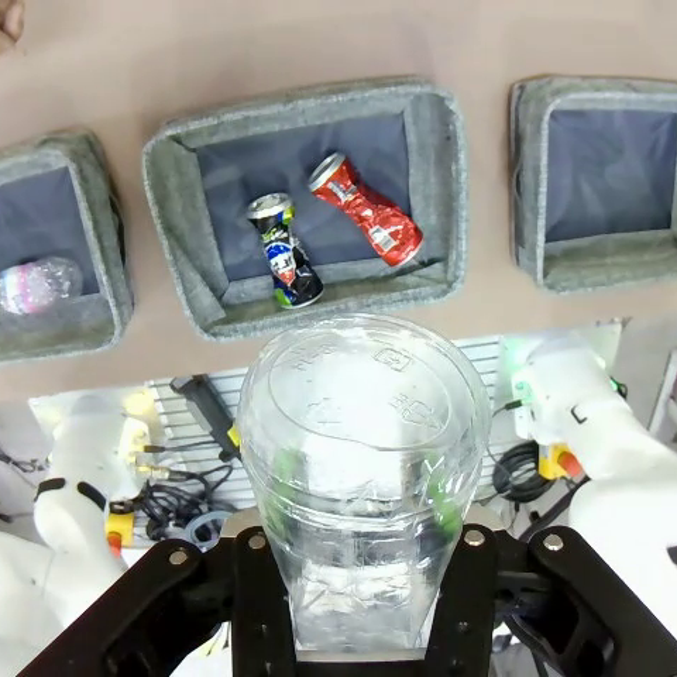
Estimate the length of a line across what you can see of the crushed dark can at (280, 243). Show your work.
Real size ≈ 12.0 cm
Edge pixels: (263, 195), (303, 305)
Size in pixels = √((303 - 263)² + (305 - 195)²) = 117 px
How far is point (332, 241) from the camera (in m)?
0.546
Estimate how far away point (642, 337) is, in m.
1.780
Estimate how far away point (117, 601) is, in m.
0.087
